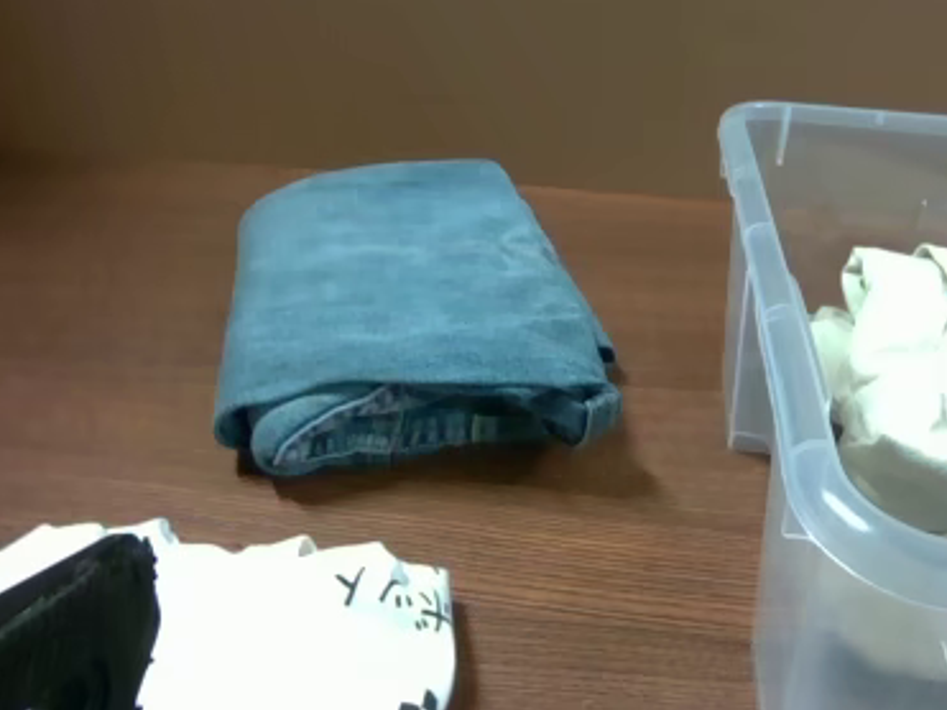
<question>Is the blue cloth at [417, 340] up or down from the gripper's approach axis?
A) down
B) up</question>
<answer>A)</answer>
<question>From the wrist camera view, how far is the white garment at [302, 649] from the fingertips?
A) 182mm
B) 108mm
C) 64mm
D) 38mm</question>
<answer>A)</answer>
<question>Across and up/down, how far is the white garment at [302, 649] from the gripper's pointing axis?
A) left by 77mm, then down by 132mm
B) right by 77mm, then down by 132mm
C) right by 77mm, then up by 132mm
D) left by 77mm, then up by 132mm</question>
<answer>A)</answer>
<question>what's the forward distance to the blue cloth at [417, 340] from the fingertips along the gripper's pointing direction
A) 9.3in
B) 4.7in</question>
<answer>A)</answer>
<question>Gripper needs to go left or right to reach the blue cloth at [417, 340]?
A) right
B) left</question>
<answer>B)</answer>
